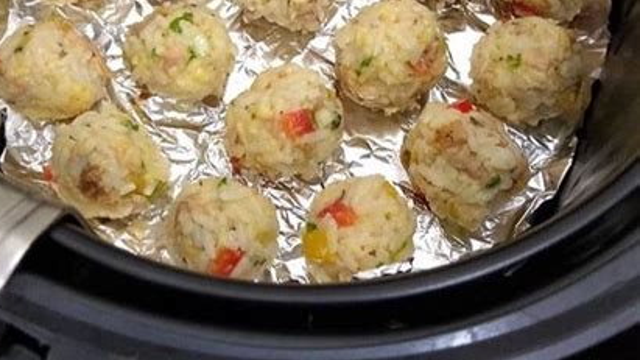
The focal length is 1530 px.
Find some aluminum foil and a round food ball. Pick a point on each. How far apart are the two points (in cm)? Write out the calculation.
Aluminum foil: pixel (371, 137), depth ~ 46.1 cm
Round food ball: pixel (461, 162), depth ~ 42.9 cm
Difference across the image ~ 2.4 cm
Depth difference = 46.1 - 42.9 = 3.2 cm
Straight-line distance = sqrt(difference across the image**2 + depth difference**2) = sqrt(2.4**2 + 3.2**2) = 4.0 cm
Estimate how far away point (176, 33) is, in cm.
45.3
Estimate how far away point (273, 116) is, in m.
0.439
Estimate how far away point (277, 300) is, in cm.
33.7
